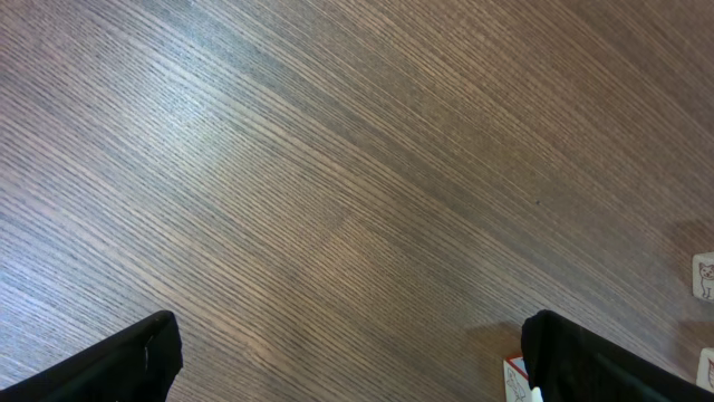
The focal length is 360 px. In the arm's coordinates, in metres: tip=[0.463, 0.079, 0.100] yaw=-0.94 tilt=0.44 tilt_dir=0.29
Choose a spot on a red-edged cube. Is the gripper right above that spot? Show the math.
Red-edged cube: at (515, 381)
Where the gripper would land: (327, 252)
Gap right in the picture: about 0.111 m
Gap up in the picture: about -0.076 m
Picture right, in the arm's axes = (cos(yaw), sin(yaw)) = (cos(-0.94), sin(-0.94)) = (0.590, -0.808)
Picture up, in the arm's axes = (-sin(yaw), cos(yaw)) = (0.808, 0.590)
Move = gap right * picture right + gap up * picture up = 0.111 * (0.590, -0.808) + (-0.076) * (0.808, 0.590) = (0.004, -0.135) m
Goal = tip + move = (0.463, 0.079) + (0.004, -0.135) = (0.467, -0.056) m
Length of the move = sqrt(0.004^2 + (-0.135)^2) = 0.135 m
Lined up (within 0.02 m)? 0.135 >= 0.02, so no
